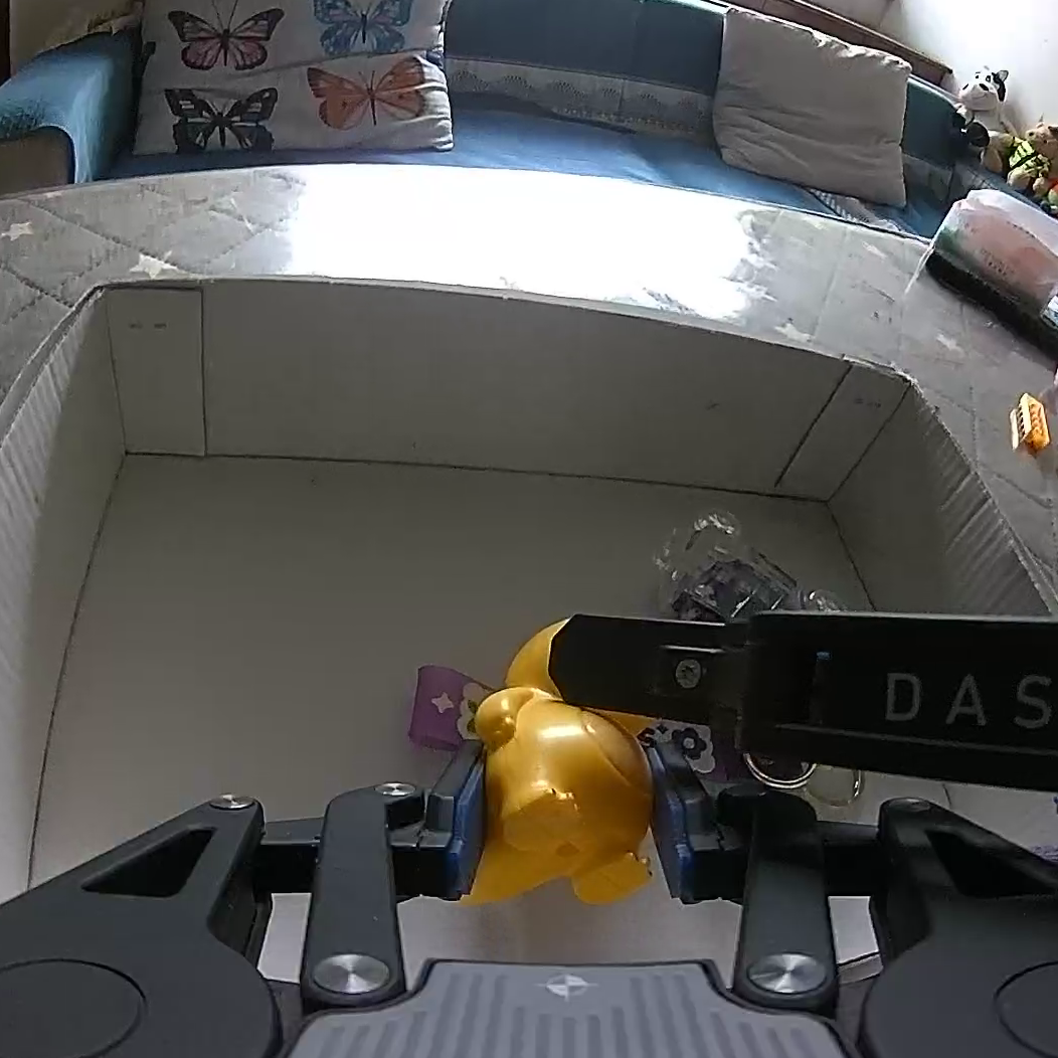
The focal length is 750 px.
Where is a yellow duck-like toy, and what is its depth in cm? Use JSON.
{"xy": [556, 798], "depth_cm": 11.8}
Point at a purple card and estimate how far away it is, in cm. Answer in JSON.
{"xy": [437, 707], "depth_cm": 18.1}
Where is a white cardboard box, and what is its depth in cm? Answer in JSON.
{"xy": [466, 375], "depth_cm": 22.4}
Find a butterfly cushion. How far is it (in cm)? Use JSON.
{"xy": [295, 63], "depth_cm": 106.2}
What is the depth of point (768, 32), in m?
1.473
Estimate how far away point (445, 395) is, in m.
0.229
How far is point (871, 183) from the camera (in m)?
1.711
